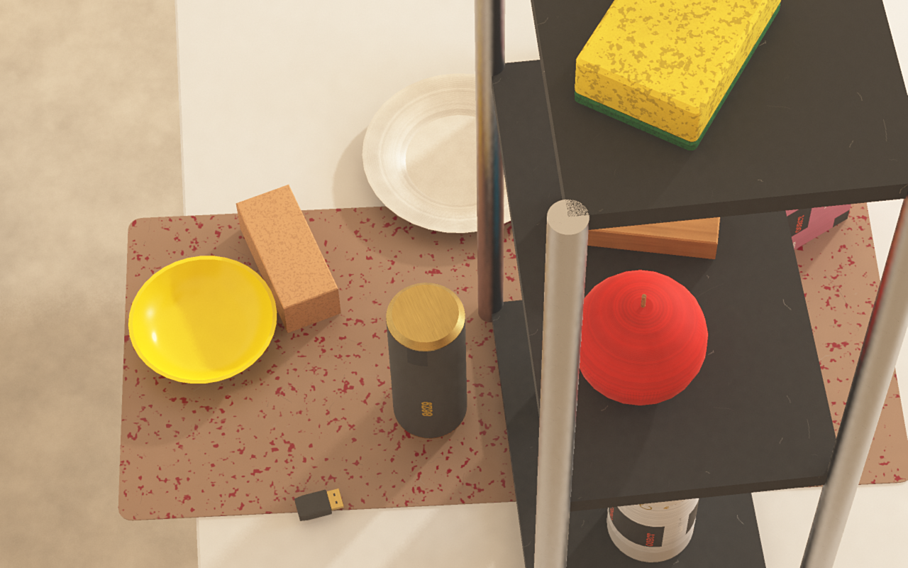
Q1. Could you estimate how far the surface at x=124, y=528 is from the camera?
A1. Approx. 2.24 metres

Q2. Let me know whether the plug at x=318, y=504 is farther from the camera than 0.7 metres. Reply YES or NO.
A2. YES

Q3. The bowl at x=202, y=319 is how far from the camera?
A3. Approx. 1.64 metres

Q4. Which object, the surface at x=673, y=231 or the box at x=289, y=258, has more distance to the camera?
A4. The box at x=289, y=258

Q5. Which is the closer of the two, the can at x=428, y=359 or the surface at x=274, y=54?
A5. The can at x=428, y=359

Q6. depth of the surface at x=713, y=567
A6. Approx. 1.52 metres

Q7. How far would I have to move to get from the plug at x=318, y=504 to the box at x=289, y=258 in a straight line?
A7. Approx. 0.19 metres

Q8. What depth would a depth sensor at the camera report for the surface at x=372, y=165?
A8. Approx. 1.70 metres

